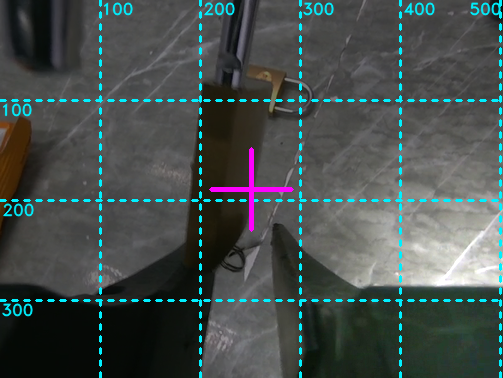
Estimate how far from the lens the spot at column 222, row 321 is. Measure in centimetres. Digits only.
22.3

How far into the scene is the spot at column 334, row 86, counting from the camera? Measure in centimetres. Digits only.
25.9

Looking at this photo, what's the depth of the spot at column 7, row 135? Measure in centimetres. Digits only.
24.8

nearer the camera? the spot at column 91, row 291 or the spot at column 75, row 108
spot at column 91, row 291

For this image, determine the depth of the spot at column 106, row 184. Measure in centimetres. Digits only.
26.2

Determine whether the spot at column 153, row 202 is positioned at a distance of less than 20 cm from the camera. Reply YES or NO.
NO

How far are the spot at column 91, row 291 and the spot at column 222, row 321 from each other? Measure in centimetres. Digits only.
10.1

